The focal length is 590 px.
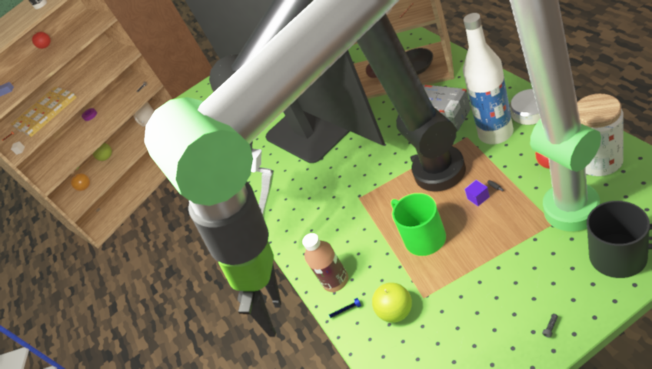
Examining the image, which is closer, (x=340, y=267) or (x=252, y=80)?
(x=252, y=80)

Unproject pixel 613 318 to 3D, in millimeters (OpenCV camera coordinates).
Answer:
(463, 215, 940)

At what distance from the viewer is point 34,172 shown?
2446 mm

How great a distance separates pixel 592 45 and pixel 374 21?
202.1 centimetres

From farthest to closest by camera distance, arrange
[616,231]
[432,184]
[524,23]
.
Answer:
[432,184] → [616,231] → [524,23]

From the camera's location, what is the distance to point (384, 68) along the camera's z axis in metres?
1.025

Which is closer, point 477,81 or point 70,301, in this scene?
point 477,81

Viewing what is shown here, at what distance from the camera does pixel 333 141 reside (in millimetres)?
1457

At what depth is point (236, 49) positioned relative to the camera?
1488 millimetres

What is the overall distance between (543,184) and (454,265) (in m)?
0.248

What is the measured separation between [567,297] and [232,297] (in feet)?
4.413

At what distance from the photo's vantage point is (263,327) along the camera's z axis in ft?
2.401

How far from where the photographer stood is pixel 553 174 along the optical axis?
3.305 ft

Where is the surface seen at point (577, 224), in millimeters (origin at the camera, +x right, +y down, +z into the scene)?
(449, 71, 1047)

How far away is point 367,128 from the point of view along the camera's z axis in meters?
1.263

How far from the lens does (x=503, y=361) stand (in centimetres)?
95.7

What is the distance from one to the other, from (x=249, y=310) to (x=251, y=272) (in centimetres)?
4.7
